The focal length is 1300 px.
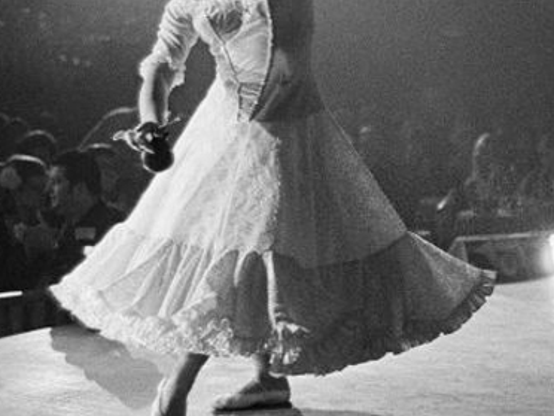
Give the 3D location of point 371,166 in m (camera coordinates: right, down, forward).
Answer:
(0.65, -0.29, 8.95)

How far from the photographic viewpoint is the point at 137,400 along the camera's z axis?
167 inches

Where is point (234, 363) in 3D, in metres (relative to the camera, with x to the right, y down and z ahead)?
(-0.15, 0.56, 4.76)

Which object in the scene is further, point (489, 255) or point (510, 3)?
point (510, 3)

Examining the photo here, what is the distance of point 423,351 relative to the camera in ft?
16.1

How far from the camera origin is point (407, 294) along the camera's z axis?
141 inches

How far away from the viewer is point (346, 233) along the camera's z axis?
140 inches

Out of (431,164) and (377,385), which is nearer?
(377,385)

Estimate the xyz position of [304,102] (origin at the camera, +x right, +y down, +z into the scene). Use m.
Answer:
(0.08, -0.29, 3.61)

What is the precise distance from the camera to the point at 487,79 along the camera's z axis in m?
14.0

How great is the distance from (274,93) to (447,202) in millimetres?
5789

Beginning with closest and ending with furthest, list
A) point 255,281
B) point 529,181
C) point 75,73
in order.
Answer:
point 255,281 < point 529,181 < point 75,73

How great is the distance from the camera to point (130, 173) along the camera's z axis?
7924 mm

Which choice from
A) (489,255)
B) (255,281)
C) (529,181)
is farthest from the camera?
(529,181)

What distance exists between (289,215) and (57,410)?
3.64 ft

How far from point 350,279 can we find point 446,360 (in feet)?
4.30

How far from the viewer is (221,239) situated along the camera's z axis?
11.3 ft

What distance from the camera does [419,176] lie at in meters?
10.2

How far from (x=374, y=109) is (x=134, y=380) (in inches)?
306

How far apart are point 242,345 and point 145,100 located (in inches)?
32.2

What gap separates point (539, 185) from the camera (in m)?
9.26

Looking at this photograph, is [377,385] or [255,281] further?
[377,385]

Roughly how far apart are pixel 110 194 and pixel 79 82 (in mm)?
5112
